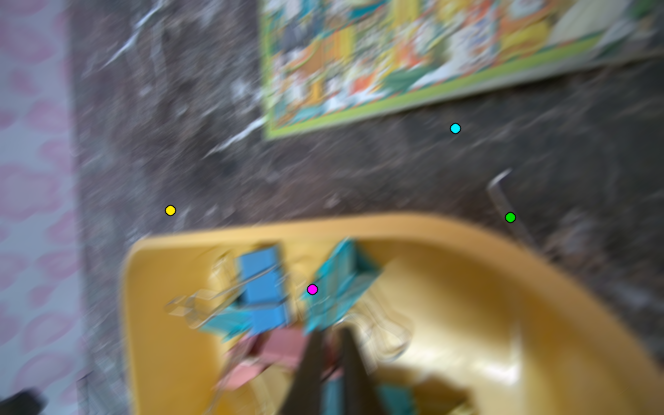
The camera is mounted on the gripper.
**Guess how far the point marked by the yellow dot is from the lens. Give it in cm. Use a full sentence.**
The point marked by the yellow dot has a depth from the camera of 25.3 cm.

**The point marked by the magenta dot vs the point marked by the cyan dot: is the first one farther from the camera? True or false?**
True.

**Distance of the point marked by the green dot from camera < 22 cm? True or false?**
True.

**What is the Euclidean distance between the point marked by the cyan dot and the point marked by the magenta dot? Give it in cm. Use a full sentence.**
The Euclidean distance from the point marked by the cyan dot to the point marked by the magenta dot measures 11.3 cm.

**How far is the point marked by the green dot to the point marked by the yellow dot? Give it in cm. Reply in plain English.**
Straight-line distance, the point marked by the green dot to the point marked by the yellow dot: 29.4 cm.

